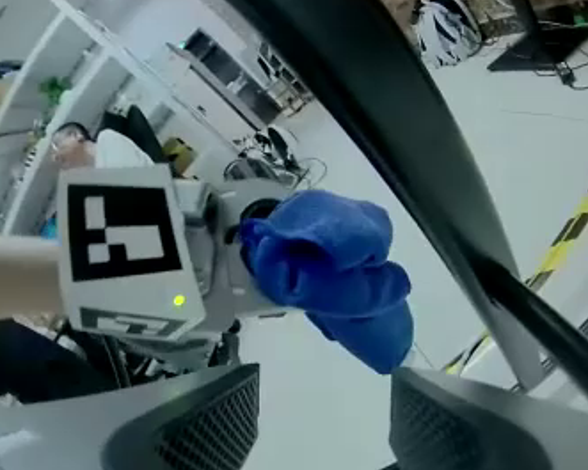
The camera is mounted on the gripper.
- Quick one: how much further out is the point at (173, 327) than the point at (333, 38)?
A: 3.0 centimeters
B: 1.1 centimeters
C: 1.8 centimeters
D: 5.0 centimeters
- D
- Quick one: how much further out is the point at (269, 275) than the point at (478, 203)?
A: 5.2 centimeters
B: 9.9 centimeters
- A
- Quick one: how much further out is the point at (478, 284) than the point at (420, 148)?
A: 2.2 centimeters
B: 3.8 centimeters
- B
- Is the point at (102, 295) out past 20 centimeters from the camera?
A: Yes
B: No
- B
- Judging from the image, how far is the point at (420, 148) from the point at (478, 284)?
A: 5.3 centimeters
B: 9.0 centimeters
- B
